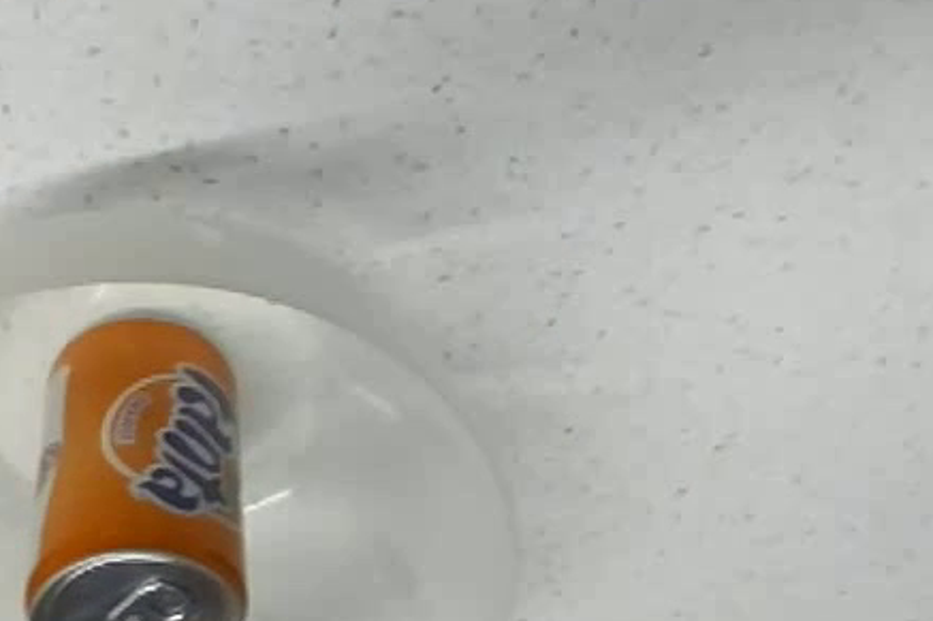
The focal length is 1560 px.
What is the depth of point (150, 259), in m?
0.378
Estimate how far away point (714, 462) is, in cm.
51.3
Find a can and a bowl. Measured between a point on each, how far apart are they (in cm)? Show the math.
Can: at (141, 425), depth ~ 41.4 cm
Bowl: at (387, 585), depth ~ 48.7 cm
Gap across the image ~ 8.2 cm
Depth gap = 48.7 - 41.4 = 7.3 cm
Straight-line distance = sqrt(gap across the image**2 + depth gap**2) = sqrt(8.2**2 + 7.3**2) = 11.0 cm
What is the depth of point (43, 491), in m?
0.415
